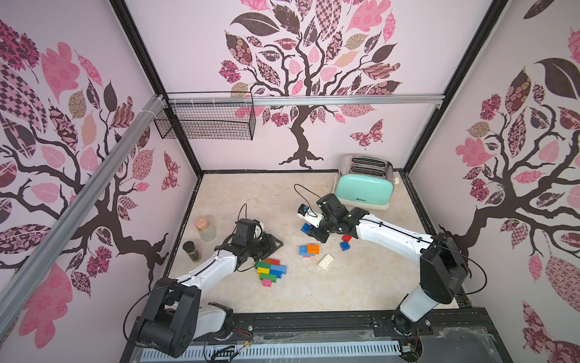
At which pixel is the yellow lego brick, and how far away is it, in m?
(259, 270), 0.853 m
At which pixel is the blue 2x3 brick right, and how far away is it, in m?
(278, 274), 0.866 m
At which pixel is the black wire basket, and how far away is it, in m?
(183, 116), 0.967 m
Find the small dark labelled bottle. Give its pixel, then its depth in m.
(188, 246), 0.838 m
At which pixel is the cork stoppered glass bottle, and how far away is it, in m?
(207, 231), 0.917 m
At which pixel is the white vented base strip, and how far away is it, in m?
(247, 351), 0.708 m
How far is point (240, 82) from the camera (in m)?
0.903
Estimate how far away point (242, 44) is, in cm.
79.6
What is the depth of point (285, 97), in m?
0.953
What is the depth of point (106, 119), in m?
0.660
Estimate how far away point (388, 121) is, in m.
1.076
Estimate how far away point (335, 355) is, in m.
0.705
